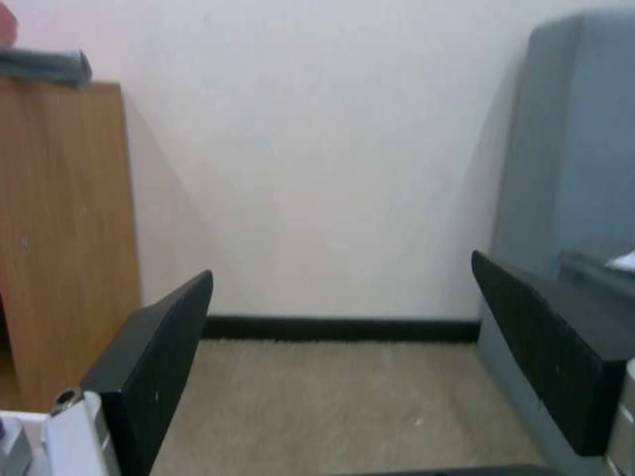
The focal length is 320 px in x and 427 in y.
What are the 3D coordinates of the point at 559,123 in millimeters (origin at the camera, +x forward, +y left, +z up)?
(584, -446, 159)

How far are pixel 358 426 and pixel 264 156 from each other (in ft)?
1.50

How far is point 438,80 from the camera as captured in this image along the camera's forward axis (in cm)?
68.7

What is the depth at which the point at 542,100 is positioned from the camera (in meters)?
0.63

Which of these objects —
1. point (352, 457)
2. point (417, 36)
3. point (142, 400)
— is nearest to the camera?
point (142, 400)

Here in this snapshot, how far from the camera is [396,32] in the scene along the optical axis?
0.66 m

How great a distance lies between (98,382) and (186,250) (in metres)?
0.71

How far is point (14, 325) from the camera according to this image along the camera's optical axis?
408 millimetres

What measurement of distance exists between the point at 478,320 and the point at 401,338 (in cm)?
20.7

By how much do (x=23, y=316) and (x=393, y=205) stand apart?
66.6 cm

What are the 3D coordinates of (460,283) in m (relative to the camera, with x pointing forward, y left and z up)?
(0.811, -0.360, -0.086)

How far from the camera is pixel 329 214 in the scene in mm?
742

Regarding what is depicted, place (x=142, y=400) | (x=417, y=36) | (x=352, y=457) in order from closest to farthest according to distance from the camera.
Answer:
(x=142, y=400), (x=352, y=457), (x=417, y=36)

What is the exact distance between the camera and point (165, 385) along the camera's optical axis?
0.09 m

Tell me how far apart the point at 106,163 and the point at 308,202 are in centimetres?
40.0

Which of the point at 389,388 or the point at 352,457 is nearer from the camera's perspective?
the point at 352,457

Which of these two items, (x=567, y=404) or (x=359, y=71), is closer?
(x=567, y=404)

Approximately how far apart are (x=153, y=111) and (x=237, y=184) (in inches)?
7.91

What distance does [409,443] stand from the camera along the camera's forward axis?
60.1cm

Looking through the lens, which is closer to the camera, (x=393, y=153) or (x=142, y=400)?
(x=142, y=400)

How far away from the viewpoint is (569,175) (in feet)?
1.88

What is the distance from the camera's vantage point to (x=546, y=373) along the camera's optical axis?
0.286 ft

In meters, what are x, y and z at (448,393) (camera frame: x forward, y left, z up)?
(0.710, -0.290, -0.257)
